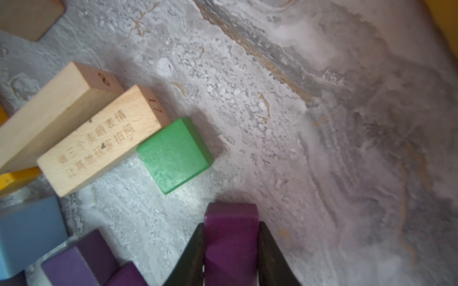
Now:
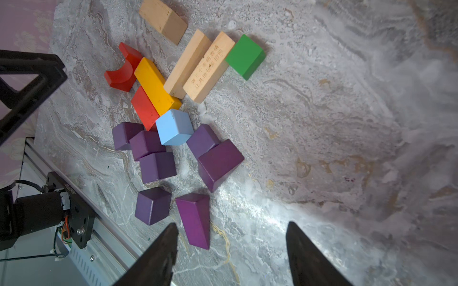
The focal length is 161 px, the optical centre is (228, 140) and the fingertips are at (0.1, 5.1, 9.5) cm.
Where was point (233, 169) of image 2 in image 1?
out of view
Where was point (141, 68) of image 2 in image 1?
out of view
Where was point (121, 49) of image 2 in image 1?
out of view
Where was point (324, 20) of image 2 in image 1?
[308, 147]
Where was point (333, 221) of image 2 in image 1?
out of view
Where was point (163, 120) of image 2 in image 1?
out of view
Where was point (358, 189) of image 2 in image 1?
out of view
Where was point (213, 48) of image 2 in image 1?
[114, 115]
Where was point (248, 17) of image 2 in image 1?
[197, 72]
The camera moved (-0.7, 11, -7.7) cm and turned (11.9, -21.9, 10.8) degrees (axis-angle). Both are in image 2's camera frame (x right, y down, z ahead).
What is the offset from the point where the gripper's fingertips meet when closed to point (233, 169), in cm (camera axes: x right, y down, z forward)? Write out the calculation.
Match in image 1: out of view, so can't triangulate
Depth ≈ 17.3 cm
Right of the camera = (x − centre x) × depth / focal length = (233 − 228) × 17.3 / 161 = 0.5 cm
Down from the camera = (y − centre y) × depth / focal length = (169 − 140) × 17.3 / 161 = 3.1 cm
From the fingertips = (right, down, depth) − fingertips = (0.5, 3.1, 17.3) − (0.1, 5.1, 9.5) = (0.4, -2.0, 7.8) cm
Between the fingers? no
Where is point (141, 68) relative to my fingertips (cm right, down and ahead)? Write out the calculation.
Match in image 1: out of view, so can't triangulate
Depth ≈ 23.1 cm
Right of the camera ≈ -12.5 cm
Down from the camera ≈ -9.6 cm
From the fingertips = (right, down, depth) − fingertips = (-12.5, -9.6, 23.1) − (0.1, 5.1, 9.5) = (-12.6, -14.7, 13.6) cm
Between the fingers? no
